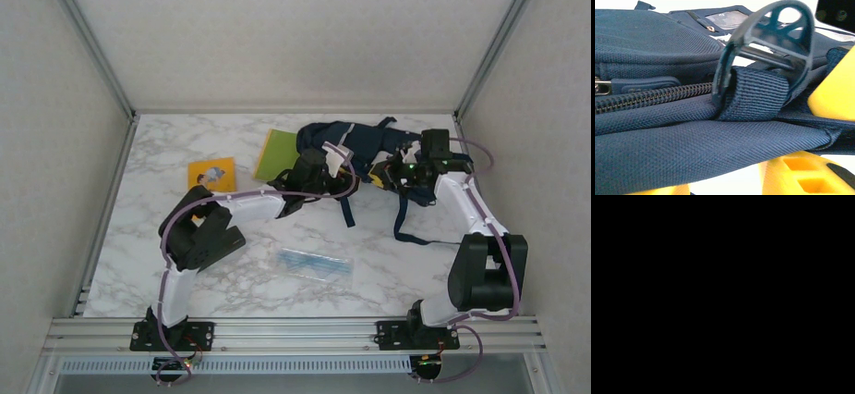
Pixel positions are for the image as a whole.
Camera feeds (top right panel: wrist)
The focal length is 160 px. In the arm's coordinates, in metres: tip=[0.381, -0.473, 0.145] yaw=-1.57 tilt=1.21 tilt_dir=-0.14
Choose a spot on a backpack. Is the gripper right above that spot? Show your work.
Backpack: pixel (676, 154)
Where the gripper would land: (725, 146)
Offset right in the image ≈ -0.029 m
Offset up in the image ≈ -0.018 m
Image right, in the arm's axes = (cos(yaw), sin(yaw)) = (cos(-1.57), sin(-1.57)) = (0.001, -1.000)
Image up, in the arm's axes = (-sin(yaw), cos(yaw)) = (1.000, 0.001)
Move = offset right * image right + offset up * image up = -0.029 * (0.001, -1.000) + (-0.018) * (1.000, 0.001) = (-0.018, 0.029) m
New position = tip + move = (0.381, -0.473) + (-0.018, 0.029) = (0.363, -0.444) m
Length of the move = sqrt((-0.018)^2 + 0.029^2) = 0.034 m
Lined up (within 0.02 m)? 0.034 >= 0.02, so no
